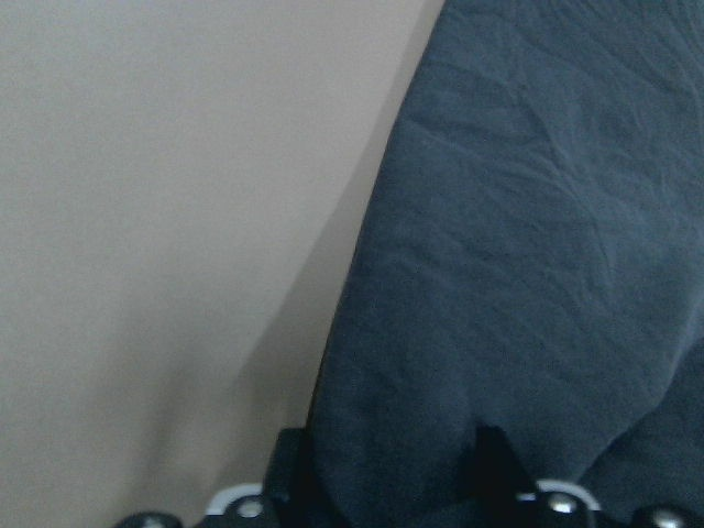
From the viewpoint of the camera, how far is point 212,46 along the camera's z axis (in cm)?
16.1

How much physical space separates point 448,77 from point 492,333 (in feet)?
0.347

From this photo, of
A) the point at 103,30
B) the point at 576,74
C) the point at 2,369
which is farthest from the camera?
the point at 576,74

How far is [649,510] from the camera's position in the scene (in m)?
0.107

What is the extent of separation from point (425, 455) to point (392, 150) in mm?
108

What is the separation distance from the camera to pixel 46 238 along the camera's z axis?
132 millimetres

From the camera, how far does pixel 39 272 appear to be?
0.428 ft

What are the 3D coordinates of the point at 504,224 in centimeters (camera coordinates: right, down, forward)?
(5.8, -1.6, 19.7)

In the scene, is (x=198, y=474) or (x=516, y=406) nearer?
(x=198, y=474)

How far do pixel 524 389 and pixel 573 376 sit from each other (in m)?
0.024

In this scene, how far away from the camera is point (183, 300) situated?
0.485ft

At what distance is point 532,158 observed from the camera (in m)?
0.211

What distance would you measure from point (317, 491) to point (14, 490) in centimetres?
7.3

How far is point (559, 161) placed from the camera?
0.715ft

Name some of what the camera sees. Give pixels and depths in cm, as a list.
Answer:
- cloth [529, 253]: 19.8 cm

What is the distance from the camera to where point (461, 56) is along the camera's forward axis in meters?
0.218

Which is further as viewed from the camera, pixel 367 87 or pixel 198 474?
pixel 367 87

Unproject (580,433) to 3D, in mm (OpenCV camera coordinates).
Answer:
(84, 62, 188)
